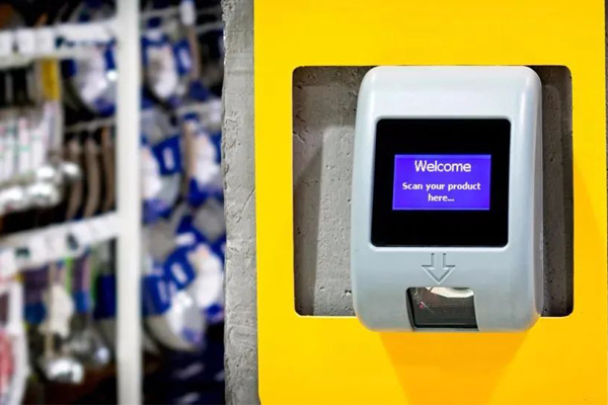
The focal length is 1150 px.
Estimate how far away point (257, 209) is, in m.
0.806
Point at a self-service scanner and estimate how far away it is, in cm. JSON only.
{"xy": [448, 199], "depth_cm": 73.3}
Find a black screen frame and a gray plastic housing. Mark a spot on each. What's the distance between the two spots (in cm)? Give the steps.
Black screen frame: pixel (437, 219), depth ≈ 73.4 cm
Gray plastic housing: pixel (470, 265), depth ≈ 72.6 cm
Offset in the image plane ≈ 3.6 cm
Depth offset = 73.4 - 72.6 = 0.8 cm
Straight-line distance = √(offset in the image plane² + depth offset²) = √(3.6² + 0.8²) = 3.7 cm
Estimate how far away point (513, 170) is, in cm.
72.2
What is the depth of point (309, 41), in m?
0.802
